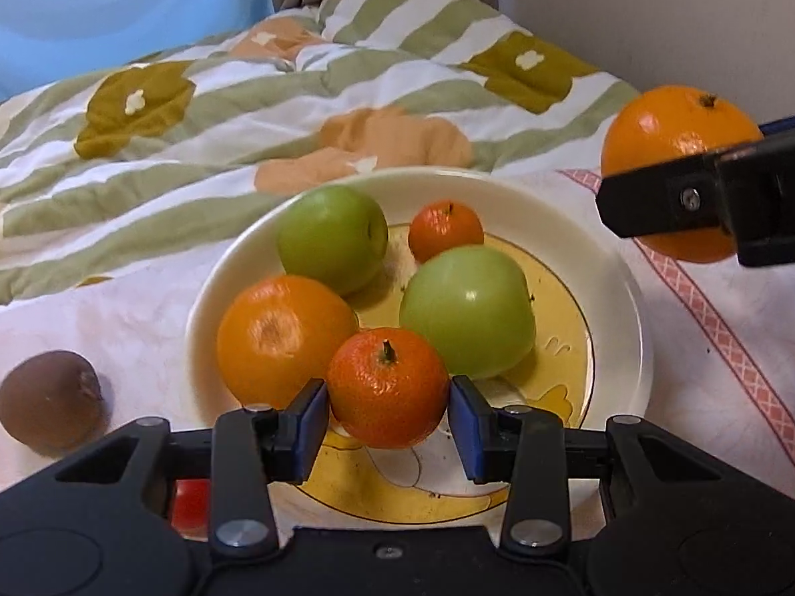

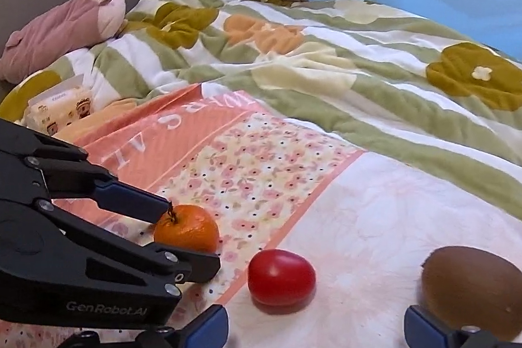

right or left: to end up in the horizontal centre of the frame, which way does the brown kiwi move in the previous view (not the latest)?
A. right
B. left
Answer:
A
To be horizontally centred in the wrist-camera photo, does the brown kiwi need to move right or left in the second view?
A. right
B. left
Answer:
B
